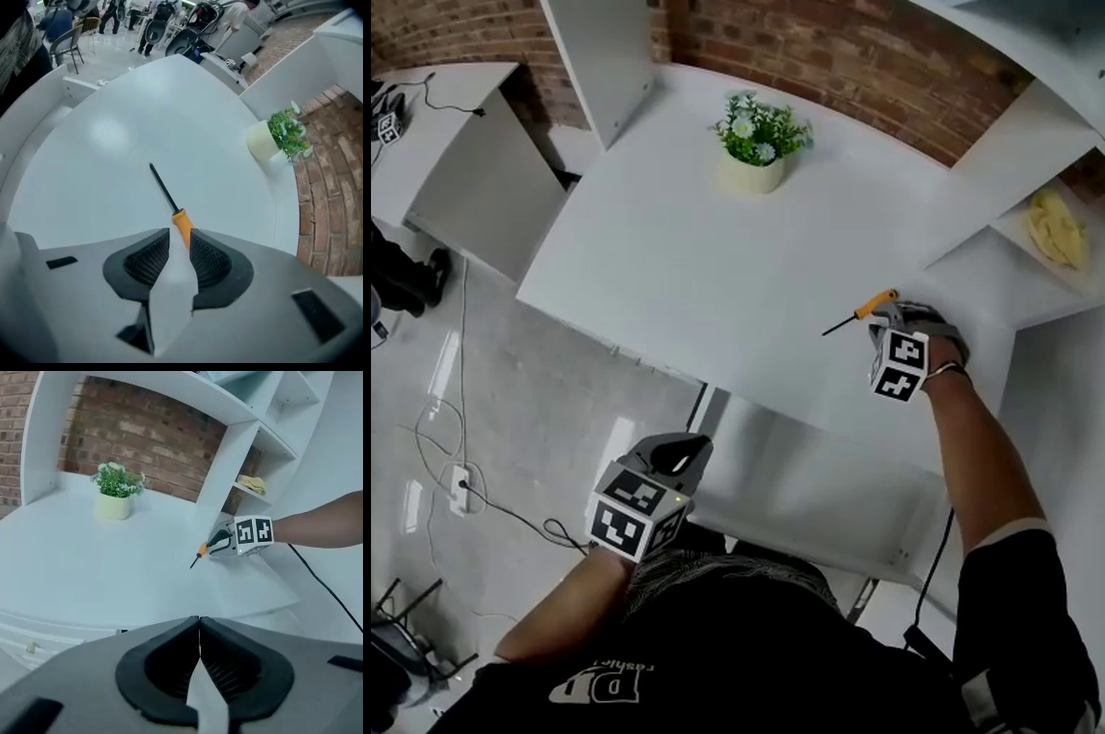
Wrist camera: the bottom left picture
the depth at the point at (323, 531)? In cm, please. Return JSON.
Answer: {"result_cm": 19.7}
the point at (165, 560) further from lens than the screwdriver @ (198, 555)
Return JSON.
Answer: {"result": false}
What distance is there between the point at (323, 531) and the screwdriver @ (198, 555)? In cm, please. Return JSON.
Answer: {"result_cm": 34.2}
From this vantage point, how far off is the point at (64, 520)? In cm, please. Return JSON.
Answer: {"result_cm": 38.7}
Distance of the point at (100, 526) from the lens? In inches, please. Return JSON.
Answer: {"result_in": 16.9}
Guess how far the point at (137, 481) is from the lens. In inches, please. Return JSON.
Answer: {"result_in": 19.2}
